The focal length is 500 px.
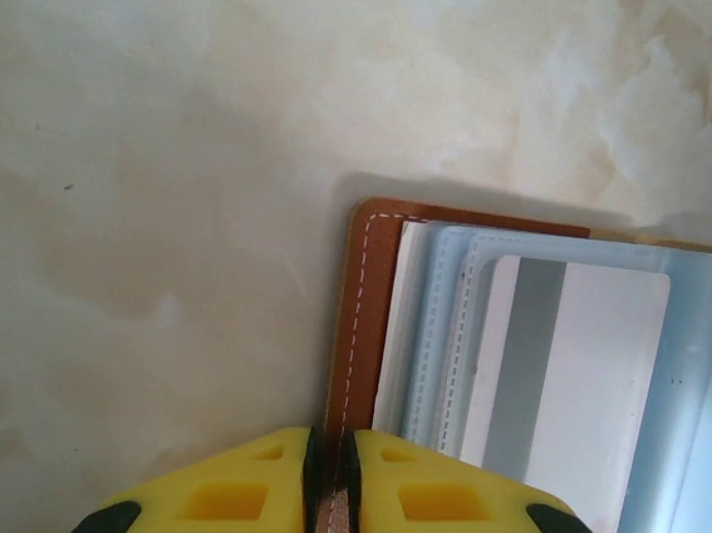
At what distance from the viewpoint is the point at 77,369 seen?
0.075 m

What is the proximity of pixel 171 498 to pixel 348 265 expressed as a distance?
46 millimetres

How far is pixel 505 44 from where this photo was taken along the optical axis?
100mm

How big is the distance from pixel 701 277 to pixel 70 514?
142 mm

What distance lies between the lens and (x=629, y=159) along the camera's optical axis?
121mm

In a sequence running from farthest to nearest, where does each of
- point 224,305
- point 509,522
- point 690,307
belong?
point 690,307
point 224,305
point 509,522

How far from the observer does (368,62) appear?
8.8 cm

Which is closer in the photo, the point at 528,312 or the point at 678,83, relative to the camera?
the point at 528,312

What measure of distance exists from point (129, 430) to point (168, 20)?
2.60 inches

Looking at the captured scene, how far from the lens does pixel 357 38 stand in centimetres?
8.6

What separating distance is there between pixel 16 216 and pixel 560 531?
0.083m

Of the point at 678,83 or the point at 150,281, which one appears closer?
the point at 150,281

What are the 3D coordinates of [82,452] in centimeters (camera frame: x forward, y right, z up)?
(7.7, -4.5, -3.0)

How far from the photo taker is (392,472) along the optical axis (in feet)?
0.236

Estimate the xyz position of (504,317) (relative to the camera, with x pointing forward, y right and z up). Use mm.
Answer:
(99, 29, -10)

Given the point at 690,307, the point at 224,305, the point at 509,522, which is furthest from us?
the point at 690,307

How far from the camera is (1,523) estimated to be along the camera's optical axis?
0.074m

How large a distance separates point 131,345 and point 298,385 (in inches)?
1.22

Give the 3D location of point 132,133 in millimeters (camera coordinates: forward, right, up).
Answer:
(73, -34, 20)

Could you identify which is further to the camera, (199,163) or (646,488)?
(646,488)

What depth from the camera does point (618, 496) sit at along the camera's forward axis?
4.93 inches

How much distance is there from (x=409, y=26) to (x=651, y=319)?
0.282 feet

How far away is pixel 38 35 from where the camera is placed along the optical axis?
66mm
